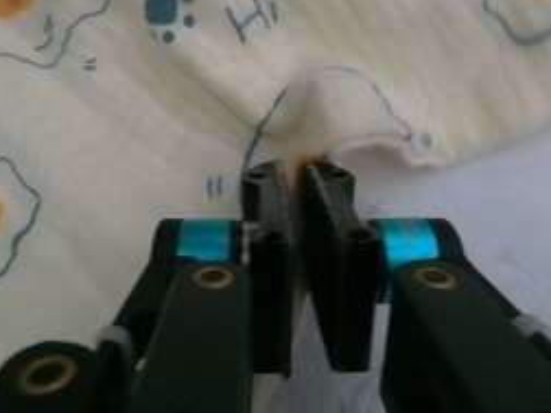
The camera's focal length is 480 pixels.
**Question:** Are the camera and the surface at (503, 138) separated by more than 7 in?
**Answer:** Nope

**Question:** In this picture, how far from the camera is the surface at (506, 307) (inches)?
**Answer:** 2.8 in

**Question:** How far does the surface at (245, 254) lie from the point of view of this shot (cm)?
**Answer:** 8.1 cm

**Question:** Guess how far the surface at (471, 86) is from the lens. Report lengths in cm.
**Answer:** 11.6 cm

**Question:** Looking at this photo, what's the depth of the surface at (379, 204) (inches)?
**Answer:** 3.9 in

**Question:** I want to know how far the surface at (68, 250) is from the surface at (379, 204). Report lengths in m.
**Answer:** 0.065 m

